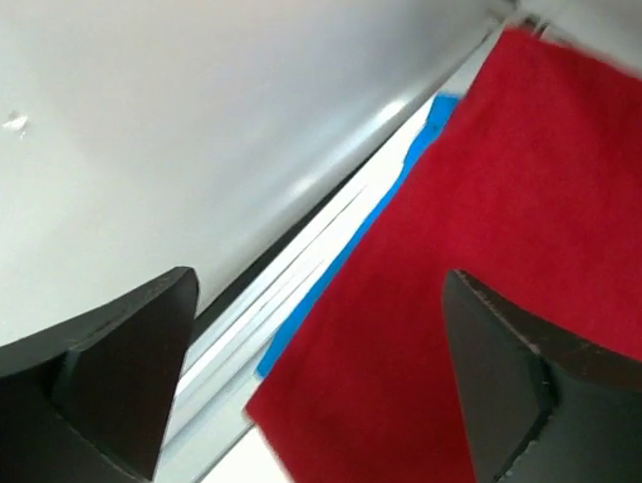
Q: Between the surface at x=145, y=449 and the surface at x=187, y=401, how far is it?
A. 20.1 centimetres B. 13.7 centimetres C. 9.3 centimetres
A: A
Q: Between the surface at x=369, y=193 and the surface at x=270, y=403, how far is it?
A. 6.6 centimetres B. 3.1 centimetres C. 1.5 centimetres D. 13.9 centimetres
A: D
Q: Between the surface at x=304, y=260 and the surface at x=315, y=206, how far is it?
A. 11.1 centimetres B. 3.9 centimetres C. 2.3 centimetres D. 6.6 centimetres
A: B
